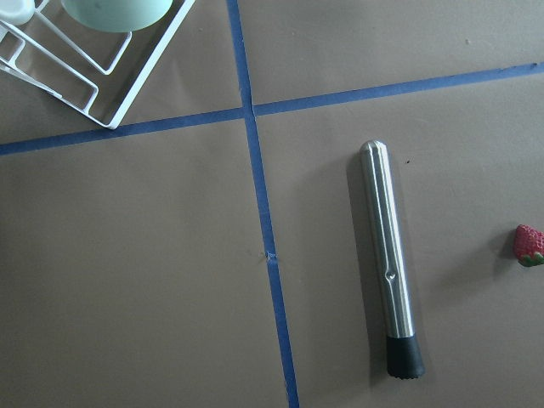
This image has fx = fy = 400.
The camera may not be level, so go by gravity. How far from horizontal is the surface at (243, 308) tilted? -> 0°
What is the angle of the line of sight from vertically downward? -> 1°
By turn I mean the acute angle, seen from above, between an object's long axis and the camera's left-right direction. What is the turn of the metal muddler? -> 83°
